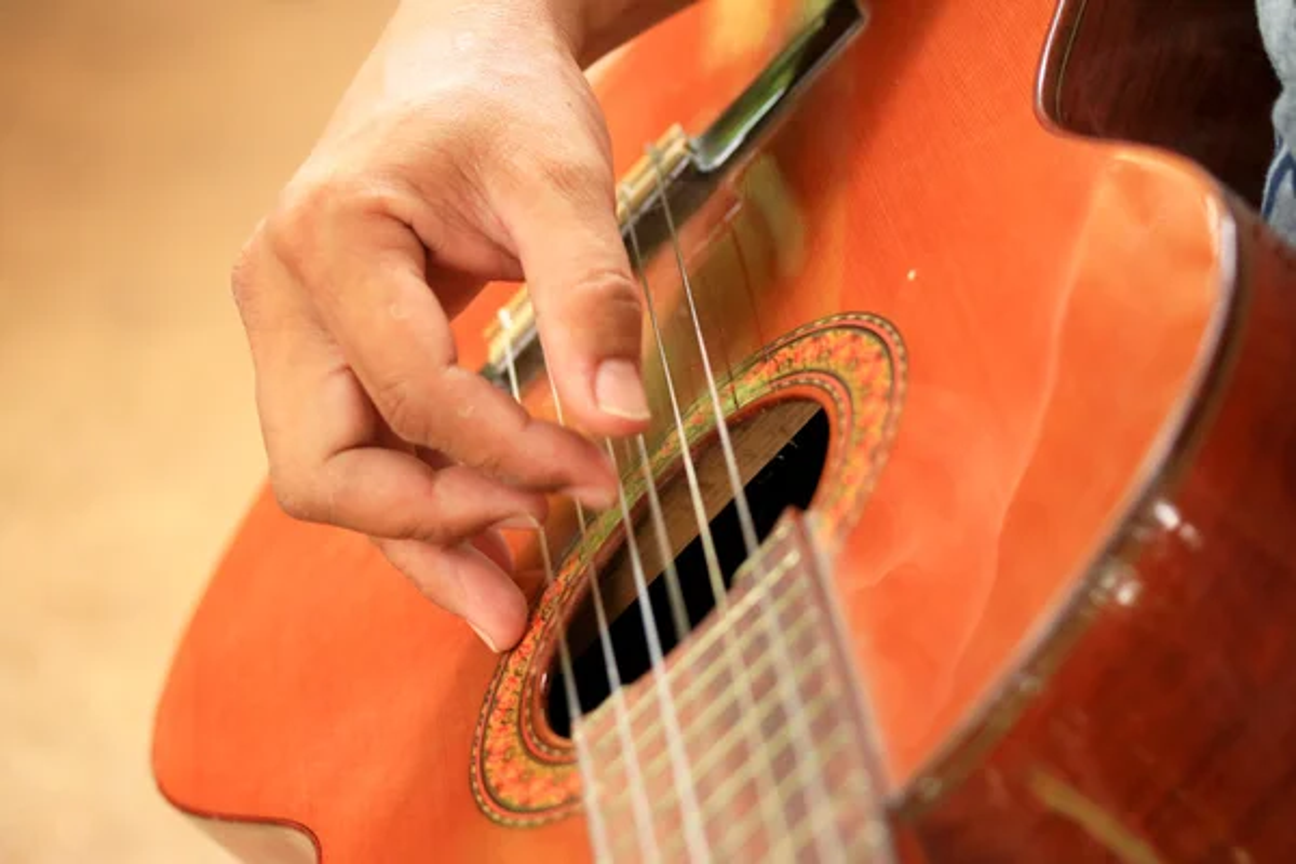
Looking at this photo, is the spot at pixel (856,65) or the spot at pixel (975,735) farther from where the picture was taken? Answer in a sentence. The spot at pixel (856,65) lies farther out.
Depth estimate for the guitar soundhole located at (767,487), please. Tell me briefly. Close to 0.375 metres.
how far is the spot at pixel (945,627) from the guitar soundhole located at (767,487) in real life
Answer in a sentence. They're about 0.097 metres apart.
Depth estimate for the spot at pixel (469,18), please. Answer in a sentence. I'd say 0.390 metres.
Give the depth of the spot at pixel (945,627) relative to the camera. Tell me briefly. 0.282 metres, roughly.
